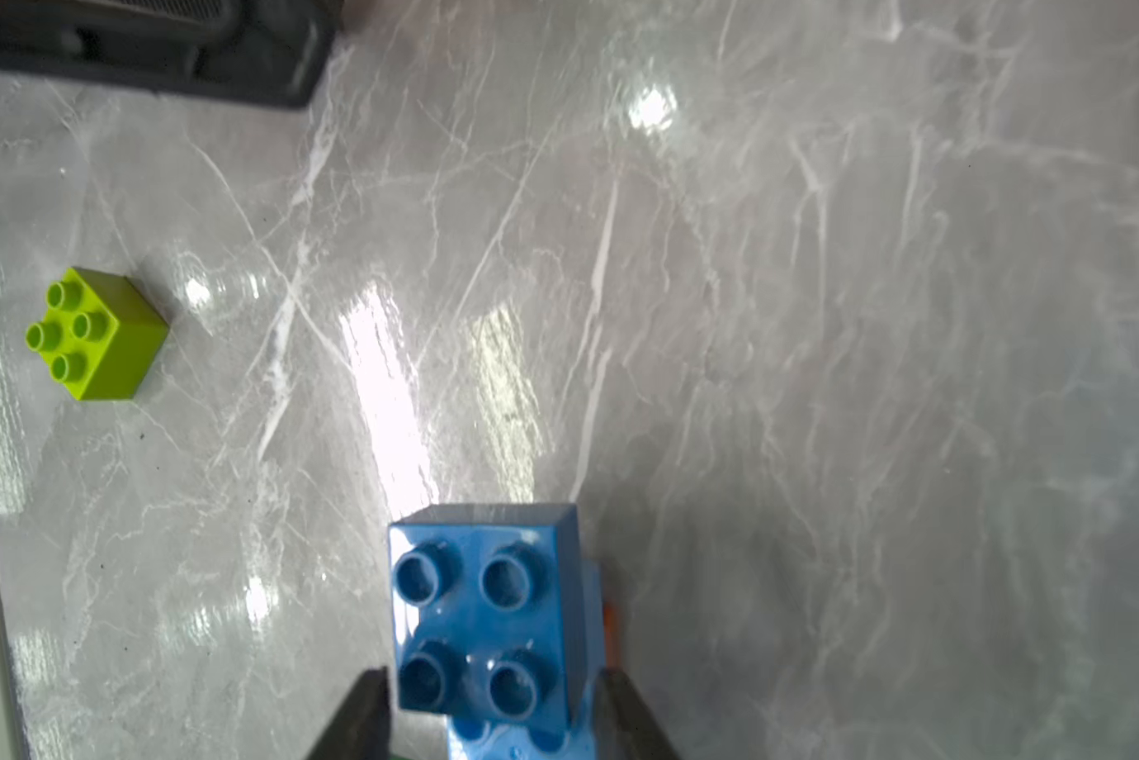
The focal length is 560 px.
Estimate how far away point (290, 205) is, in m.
0.18
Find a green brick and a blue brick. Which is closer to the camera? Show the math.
Green brick: at (100, 334), depth ≈ 18.3 cm
Blue brick: at (485, 564), depth ≈ 9.0 cm
Comparison: 9.0 < 18.3
Closer to the camera: blue brick
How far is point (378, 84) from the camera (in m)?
0.17
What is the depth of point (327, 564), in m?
0.17
